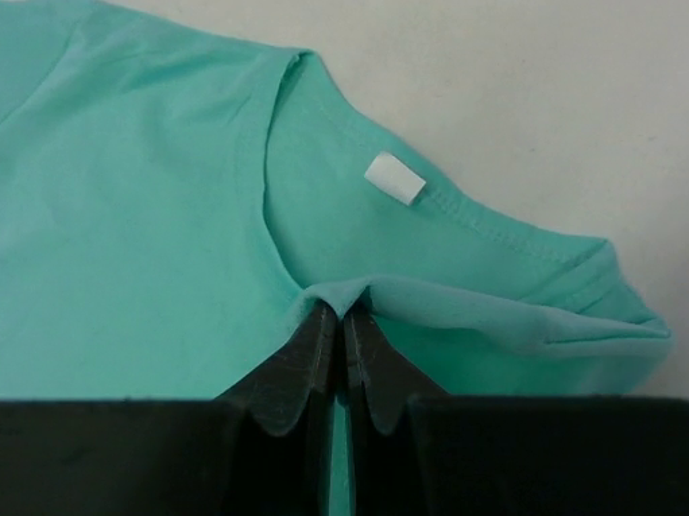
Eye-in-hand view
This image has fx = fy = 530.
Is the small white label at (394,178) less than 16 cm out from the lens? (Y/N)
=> N.
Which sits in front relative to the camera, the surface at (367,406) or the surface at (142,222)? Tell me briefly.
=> Closer: the surface at (367,406)
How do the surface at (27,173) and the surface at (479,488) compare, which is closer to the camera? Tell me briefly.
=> It looks like the surface at (479,488) is nearer.
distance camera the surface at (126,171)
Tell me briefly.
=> Approximately 27.5 cm.
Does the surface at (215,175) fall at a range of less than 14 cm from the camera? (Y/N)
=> N.
